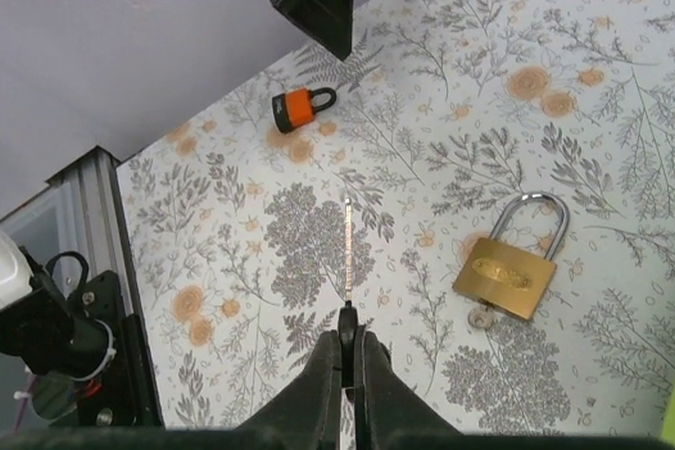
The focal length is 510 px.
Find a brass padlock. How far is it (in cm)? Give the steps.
Position in the image: (502, 275)
Endpoints: (490, 235), (554, 268)
Size in pixels = √((554 − 490)² + (268 − 235)²) = 72 px
Physical size ≈ 6.0 cm
Depth = focal length × physical size ÷ size in pixels = 510 × 6.0 ÷ 72 = 42.5 cm
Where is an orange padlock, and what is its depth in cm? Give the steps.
Position in the image: (294, 108)
Endpoints: (275, 116), (335, 99)
Size in pixels = √((335 − 275)² + (116 − 99)²) = 62 px
Physical size ≈ 7.0 cm
Depth = focal length × physical size ÷ size in pixels = 510 × 7.0 ÷ 62 = 57.6 cm
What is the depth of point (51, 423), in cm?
52.9
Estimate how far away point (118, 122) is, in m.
0.67
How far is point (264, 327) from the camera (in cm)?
47.8
